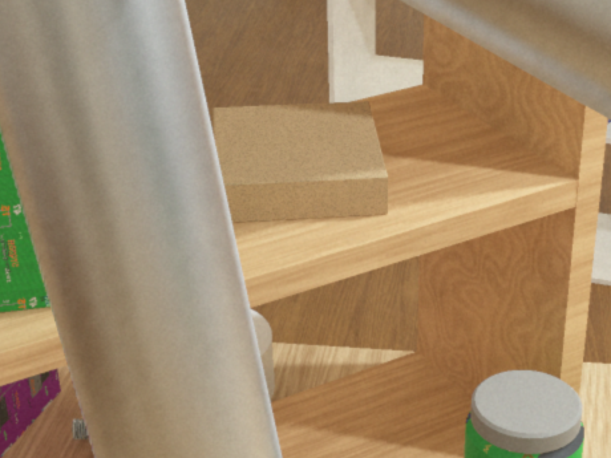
depth of the spot at (567, 217)
Report lengths in cm.

74.8

Which lies at the greater depth: the spot at (17, 47) or the spot at (393, 385)?

spot at (393, 385)

Tell me the distance from the viewpoint to the spot at (488, 398). Report lengths in cm.

72.9

